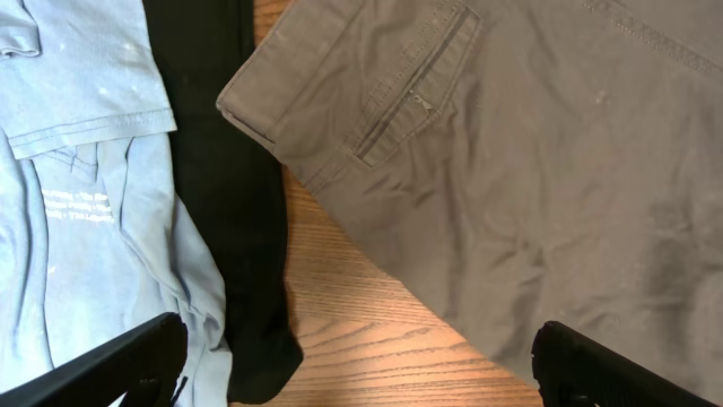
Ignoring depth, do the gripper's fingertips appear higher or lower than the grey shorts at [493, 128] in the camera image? lower
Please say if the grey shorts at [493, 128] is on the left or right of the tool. right
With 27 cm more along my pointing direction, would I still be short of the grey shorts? no
